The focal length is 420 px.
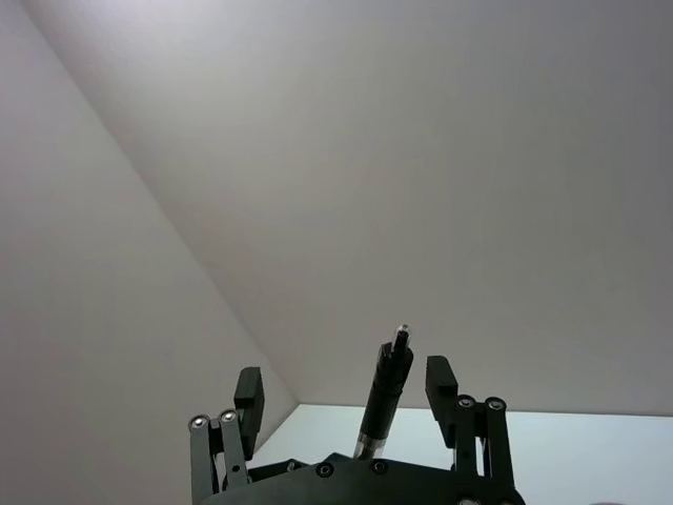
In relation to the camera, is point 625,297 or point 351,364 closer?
point 625,297

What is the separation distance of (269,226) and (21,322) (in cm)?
39.4

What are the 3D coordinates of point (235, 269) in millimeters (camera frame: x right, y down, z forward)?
(-198, 34, 830)

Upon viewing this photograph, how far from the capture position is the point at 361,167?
525 millimetres

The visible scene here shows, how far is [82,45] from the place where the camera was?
73.4 centimetres

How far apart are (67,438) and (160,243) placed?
13.90 inches

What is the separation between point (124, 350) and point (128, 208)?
0.258 metres

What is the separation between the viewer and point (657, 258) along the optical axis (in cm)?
37.6

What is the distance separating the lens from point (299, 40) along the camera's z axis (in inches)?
18.90

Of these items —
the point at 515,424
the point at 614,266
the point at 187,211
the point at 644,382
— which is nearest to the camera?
the point at 614,266

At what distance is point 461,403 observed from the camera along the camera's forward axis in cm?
15.4

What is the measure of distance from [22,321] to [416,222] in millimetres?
591

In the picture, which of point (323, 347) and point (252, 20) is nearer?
point (252, 20)

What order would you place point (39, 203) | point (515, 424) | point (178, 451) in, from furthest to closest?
point (178, 451) → point (39, 203) → point (515, 424)

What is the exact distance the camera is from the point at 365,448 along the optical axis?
17.9cm

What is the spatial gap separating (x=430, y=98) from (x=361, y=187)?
150 millimetres

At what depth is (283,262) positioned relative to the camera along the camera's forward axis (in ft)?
2.356

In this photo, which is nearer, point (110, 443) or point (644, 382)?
point (644, 382)

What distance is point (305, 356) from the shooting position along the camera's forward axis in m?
0.840

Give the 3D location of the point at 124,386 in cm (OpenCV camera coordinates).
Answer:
(-35.6, 22.7, 69.9)

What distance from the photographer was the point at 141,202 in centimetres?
78.6

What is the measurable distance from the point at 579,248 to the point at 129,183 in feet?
2.428

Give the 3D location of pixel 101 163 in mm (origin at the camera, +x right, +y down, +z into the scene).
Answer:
(-421, -162, 745)
